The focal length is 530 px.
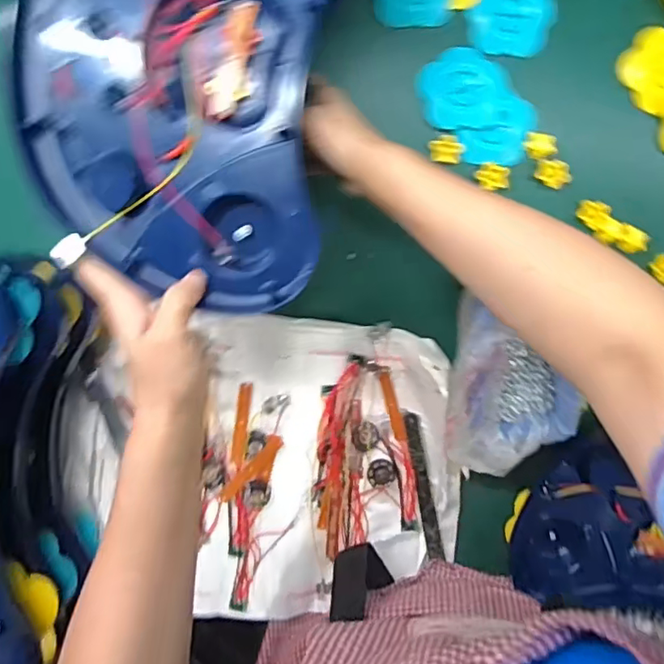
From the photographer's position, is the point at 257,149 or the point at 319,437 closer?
the point at 257,149

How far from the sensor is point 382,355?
54.9 cm

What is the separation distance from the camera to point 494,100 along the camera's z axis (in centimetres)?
47.1

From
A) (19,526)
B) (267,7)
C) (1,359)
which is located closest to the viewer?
(267,7)

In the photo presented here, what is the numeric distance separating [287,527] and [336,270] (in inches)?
10.35

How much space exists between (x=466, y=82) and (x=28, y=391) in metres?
0.47

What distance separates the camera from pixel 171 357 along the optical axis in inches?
13.42

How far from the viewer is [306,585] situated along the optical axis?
1.997 feet

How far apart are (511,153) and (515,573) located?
400 mm

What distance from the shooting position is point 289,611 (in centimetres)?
61.0

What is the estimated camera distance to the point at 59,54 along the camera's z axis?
338mm

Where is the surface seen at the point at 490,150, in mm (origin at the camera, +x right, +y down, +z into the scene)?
(155, -180, 487)

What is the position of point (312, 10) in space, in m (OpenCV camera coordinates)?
(-0.014, -0.222, 0.329)

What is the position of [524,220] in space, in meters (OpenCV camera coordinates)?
(0.119, -0.071, 0.317)

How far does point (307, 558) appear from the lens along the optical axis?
0.60 m

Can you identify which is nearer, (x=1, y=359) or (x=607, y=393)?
(x=607, y=393)

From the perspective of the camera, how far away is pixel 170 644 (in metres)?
0.38

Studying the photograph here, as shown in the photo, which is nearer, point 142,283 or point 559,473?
point 142,283

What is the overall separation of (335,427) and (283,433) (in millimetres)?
54

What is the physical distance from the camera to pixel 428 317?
0.53 metres

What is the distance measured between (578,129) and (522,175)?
0.449 feet

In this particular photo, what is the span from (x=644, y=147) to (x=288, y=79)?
1.360ft

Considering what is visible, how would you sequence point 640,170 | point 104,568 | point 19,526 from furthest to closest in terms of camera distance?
point 640,170
point 19,526
point 104,568
